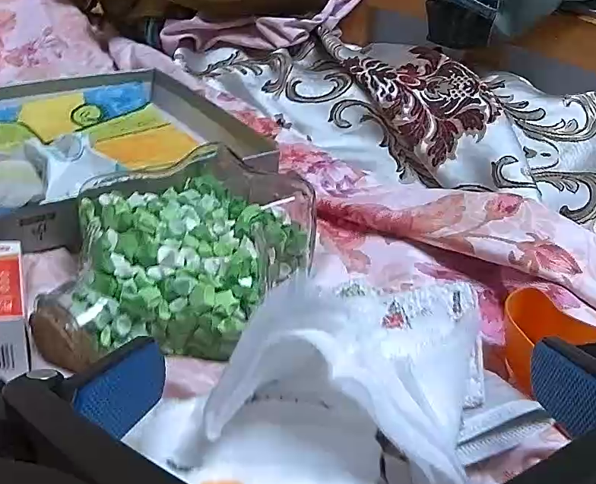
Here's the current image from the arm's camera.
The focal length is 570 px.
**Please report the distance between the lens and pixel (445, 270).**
The depth is 37.7 centimeters.

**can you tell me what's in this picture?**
a gripper is reaching over a bed or similar surface covered in floral fabric, with a clear jar of green and white bits, a shallow box, some thin white material and an orange object around it.

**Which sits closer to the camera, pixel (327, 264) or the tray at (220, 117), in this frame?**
pixel (327, 264)

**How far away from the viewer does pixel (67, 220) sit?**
Roughly 32.0 centimeters.

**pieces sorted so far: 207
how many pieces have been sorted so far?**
207 pieces

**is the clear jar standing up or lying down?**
it's lying on its side.

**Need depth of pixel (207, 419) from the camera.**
Pixel (207, 419) sits about 16.3 centimeters away.

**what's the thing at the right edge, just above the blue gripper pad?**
it's a curved orange object that looks like plastic or rubber.

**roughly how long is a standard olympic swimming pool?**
50 metres

